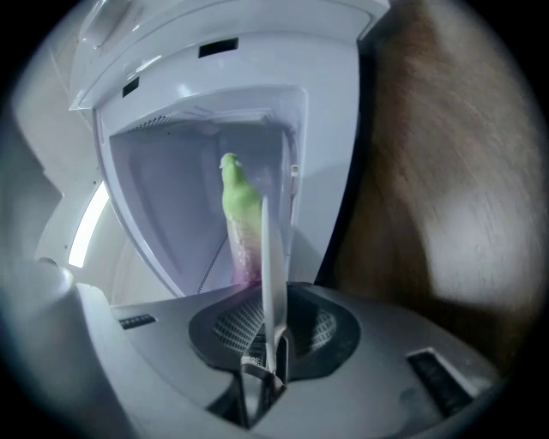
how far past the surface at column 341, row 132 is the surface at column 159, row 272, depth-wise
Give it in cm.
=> 8.7
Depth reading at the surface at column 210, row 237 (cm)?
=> 28.9
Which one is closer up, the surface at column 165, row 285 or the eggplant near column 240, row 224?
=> eggplant near column 240, row 224
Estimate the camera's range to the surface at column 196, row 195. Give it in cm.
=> 23.8
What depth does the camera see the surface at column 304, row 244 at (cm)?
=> 10.7
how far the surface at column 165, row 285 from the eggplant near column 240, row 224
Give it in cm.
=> 20.6
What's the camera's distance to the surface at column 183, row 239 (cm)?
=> 19.1
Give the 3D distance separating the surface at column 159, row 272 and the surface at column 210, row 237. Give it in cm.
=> 14.6
